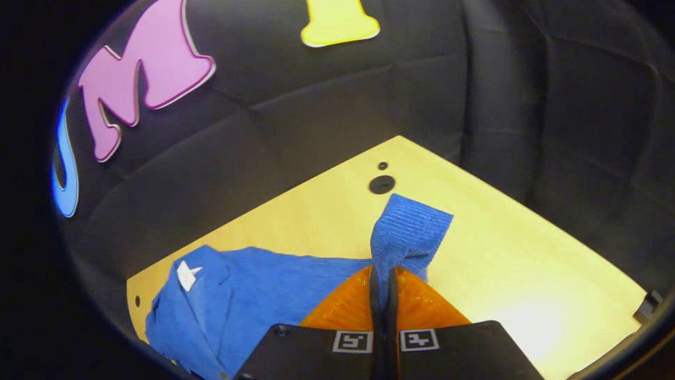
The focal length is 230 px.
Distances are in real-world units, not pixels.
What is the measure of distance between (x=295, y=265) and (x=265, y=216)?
18.4 cm

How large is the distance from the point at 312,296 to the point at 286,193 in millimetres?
295

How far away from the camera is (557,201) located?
449 millimetres

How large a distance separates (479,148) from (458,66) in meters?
0.328

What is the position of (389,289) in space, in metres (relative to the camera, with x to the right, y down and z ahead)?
(0.027, 0.063, 0.110)

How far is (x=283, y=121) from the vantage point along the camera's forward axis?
1.337ft

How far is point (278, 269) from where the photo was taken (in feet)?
1.079

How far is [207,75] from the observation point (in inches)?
11.15

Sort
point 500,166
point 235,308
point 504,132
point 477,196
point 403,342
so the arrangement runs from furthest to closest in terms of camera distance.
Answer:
point 500,166, point 504,132, point 477,196, point 235,308, point 403,342

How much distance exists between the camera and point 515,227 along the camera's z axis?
239 mm

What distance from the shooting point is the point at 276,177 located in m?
0.485

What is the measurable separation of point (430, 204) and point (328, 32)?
15.64 inches

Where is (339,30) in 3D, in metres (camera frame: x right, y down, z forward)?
(-0.014, -0.333, 0.313)

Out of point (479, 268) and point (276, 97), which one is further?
point (276, 97)

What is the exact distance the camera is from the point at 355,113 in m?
0.453

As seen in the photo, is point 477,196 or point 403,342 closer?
point 403,342

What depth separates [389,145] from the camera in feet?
1.760

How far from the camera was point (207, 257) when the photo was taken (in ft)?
1.275

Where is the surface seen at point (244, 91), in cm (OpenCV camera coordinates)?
(-17.6, -19.3, 33.6)

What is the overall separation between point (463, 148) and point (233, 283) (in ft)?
2.588

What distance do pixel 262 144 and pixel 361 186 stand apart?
0.733 ft

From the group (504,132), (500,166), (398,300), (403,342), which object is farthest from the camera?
(500,166)

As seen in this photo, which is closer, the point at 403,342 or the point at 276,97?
the point at 403,342
